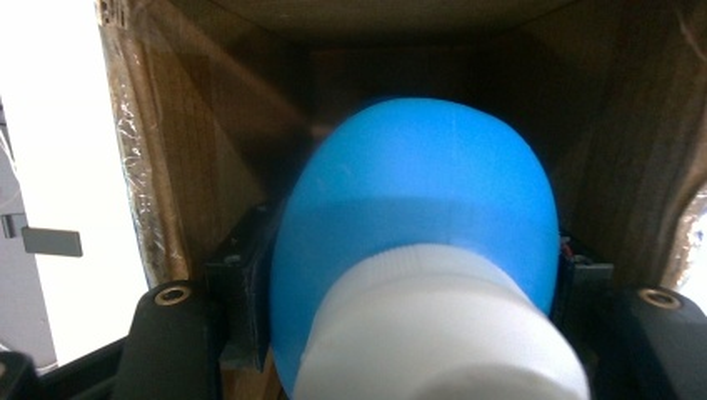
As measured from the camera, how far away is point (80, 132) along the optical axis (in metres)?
0.252

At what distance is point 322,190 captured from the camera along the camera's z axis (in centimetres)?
6.4

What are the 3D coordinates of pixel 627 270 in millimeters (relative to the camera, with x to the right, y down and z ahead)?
(48, 12, 64)

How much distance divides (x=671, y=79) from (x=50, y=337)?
0.422m

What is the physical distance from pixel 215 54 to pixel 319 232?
47 millimetres

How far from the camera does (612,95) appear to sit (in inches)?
3.12

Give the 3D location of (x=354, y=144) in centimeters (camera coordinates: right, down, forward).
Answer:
(0.0, -1.0, 6.3)

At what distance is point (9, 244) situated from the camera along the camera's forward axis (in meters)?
0.284

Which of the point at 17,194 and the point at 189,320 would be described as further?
the point at 17,194

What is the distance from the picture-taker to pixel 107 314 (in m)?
0.295

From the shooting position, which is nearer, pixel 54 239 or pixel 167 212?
pixel 167 212

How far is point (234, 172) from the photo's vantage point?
0.090 metres

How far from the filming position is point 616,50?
0.258 ft

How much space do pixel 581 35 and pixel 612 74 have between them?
0.44 inches

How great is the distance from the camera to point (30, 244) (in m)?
0.281

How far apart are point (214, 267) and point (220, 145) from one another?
0.114 ft

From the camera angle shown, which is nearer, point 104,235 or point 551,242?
point 551,242

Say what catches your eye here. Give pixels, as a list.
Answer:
- white cap (434, 320)
